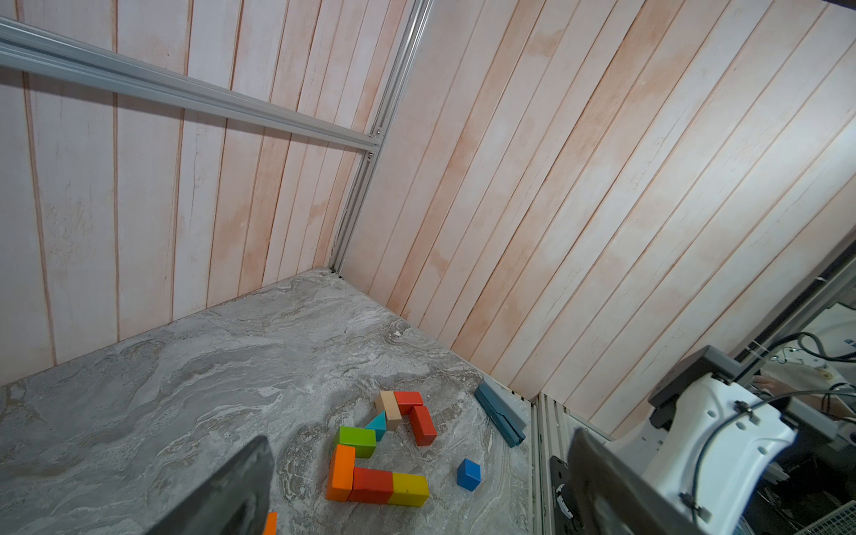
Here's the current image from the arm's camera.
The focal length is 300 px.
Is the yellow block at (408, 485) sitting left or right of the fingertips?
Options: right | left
left

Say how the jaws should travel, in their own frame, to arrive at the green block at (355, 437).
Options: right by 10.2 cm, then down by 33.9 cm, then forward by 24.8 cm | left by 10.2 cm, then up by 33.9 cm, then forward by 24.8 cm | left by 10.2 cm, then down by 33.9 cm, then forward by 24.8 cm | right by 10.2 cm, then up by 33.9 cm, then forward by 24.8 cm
left by 10.2 cm, then down by 33.9 cm, then forward by 24.8 cm

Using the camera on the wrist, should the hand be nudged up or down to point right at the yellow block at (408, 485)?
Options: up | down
down

